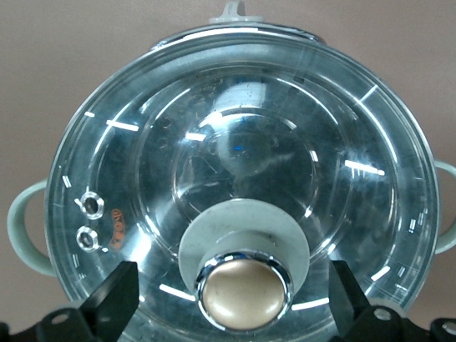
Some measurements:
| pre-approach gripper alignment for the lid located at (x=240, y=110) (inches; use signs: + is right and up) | (0, 3) |
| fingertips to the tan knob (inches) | 1 |
